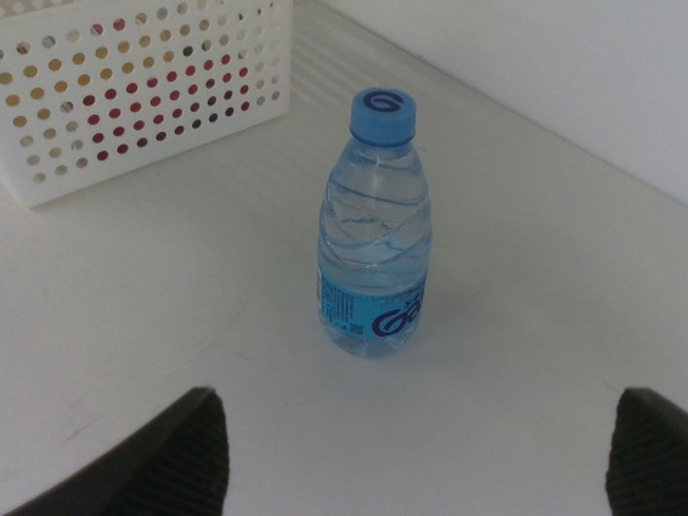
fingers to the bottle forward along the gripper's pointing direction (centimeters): 21
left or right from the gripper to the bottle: left
